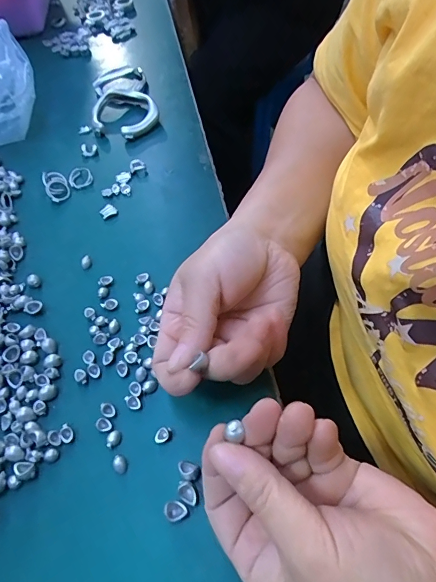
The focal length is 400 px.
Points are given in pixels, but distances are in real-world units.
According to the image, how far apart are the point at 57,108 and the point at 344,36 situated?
31.7 centimetres

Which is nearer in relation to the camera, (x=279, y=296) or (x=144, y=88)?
(x=279, y=296)

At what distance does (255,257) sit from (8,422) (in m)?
0.186

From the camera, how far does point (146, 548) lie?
0.213m

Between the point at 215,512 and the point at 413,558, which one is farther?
the point at 215,512

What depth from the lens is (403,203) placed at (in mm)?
198

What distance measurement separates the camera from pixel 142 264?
1.028ft

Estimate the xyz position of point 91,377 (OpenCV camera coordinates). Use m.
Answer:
(-0.085, 0.058, 0.265)

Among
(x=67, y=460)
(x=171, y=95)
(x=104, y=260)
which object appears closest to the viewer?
(x=67, y=460)

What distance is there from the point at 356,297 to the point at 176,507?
6.01 inches

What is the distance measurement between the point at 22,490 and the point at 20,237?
0.199 meters

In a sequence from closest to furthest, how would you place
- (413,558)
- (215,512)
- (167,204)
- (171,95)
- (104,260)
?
(413,558)
(215,512)
(104,260)
(167,204)
(171,95)

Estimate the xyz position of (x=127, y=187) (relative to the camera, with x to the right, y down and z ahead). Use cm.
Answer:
(-8.2, -9.4, 36.0)

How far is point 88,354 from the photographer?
27.4cm

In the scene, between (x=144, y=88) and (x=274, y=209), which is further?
(x=144, y=88)

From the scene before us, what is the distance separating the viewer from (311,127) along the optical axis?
0.306 metres

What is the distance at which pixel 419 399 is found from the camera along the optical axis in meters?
0.183

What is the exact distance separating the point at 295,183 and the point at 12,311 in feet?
0.748

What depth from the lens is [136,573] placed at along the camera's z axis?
0.207 m

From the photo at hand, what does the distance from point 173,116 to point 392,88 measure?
11.07 inches

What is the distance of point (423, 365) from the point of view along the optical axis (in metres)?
0.180

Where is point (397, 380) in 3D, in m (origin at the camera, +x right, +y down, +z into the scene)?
(0.089, 0.044, 0.198)

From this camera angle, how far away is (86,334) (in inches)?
11.19
